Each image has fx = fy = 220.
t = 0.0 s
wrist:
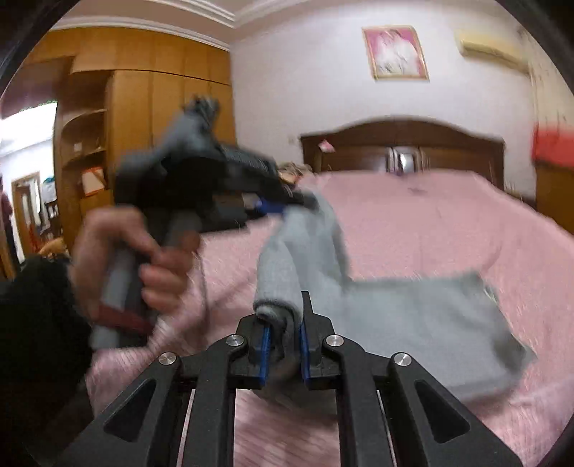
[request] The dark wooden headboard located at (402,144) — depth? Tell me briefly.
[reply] About 5.6 ft.
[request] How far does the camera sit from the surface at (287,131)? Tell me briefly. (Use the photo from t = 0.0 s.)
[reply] 7.3 ft or so.
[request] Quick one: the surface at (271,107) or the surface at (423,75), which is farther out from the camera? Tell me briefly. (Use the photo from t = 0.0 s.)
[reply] Farther: the surface at (271,107)
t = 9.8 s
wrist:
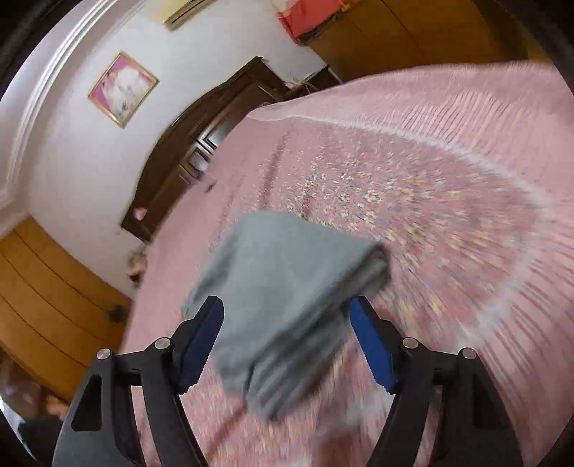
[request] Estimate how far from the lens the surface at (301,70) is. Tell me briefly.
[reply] 5.9 ft.
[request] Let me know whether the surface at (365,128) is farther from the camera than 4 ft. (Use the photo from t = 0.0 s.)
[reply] Yes.
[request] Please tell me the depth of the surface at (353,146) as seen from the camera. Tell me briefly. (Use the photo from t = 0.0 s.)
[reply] About 6.3 ft.
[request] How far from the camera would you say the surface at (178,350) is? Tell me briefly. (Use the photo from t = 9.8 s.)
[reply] Somewhere near 0.2 ft.
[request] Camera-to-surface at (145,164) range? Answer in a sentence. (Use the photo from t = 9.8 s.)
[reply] That's 5.5 ft.
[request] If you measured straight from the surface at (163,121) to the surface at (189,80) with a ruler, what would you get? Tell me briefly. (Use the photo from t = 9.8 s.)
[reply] Roughly 1.5 ft in a straight line.
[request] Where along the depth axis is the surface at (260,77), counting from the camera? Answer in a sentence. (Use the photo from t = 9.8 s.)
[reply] It's about 5.7 ft away.
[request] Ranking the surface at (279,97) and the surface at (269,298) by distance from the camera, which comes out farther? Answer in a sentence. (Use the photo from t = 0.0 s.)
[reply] The surface at (279,97) is further away.
